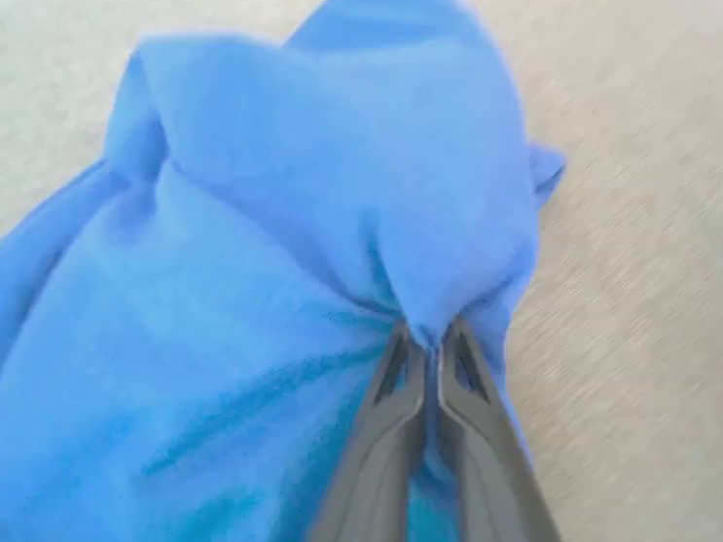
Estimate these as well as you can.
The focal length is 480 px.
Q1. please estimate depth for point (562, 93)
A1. 248 mm.

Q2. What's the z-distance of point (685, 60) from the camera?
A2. 284 mm.

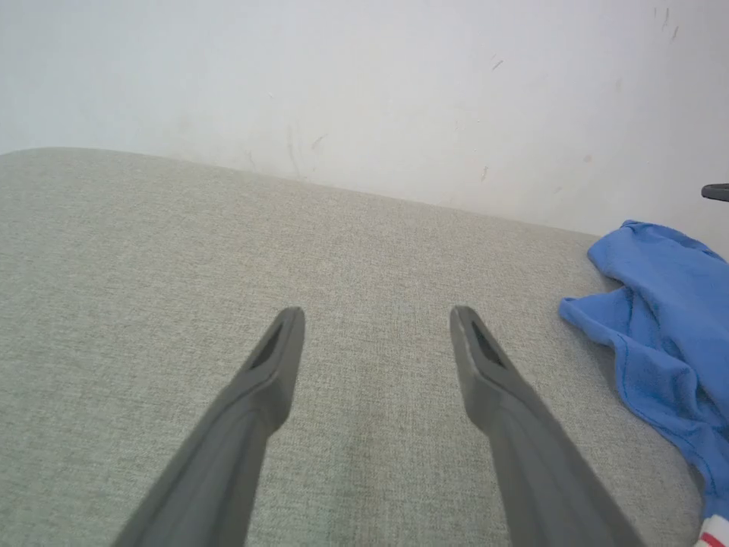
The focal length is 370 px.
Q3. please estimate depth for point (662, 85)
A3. 396 mm.

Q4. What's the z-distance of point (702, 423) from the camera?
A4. 172 mm.

